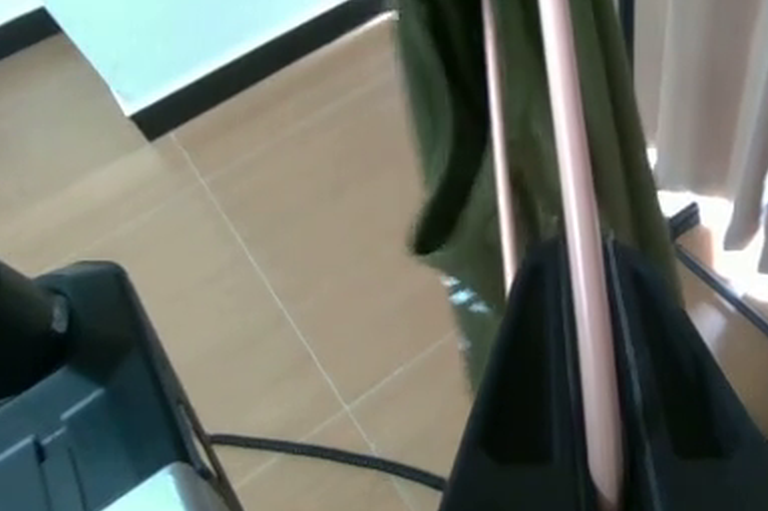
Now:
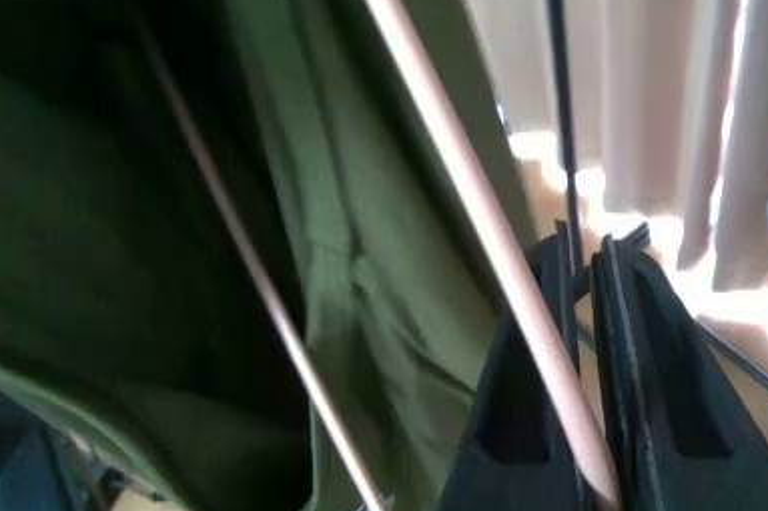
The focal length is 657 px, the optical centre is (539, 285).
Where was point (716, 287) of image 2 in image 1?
[763, 269]
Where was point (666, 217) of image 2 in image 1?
[717, 198]
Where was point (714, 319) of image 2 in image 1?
[759, 300]
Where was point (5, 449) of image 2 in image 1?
[111, 362]
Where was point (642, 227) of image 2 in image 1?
[691, 207]
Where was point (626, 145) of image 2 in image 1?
[682, 122]
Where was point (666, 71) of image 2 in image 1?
[730, 47]
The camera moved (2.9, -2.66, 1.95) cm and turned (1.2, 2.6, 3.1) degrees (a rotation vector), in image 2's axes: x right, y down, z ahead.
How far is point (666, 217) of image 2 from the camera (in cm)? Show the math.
Same point in image 1: (717, 198)
Lens distortion: small
Corrected for the turn = (717, 198) rotated by (-1.2, -2.6, -3.1) degrees = (680, 204)
Shift in x = 680 - 666 = 14 px
Pixels from centre = 680 - 539 = 141 px
Depth = (focal length * move right - pixels from centre * move ahead) / shift = (657 * 2.9 - 141 * 1.95) / 14 = (1905.3 - 274.95) / 14 = 1630.35 / 14 = 116.5 cm
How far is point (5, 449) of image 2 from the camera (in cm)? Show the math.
Same point in image 1: (111, 362)
Lens distortion: too large to triangulate
Estimated depth ~ 41.5 cm
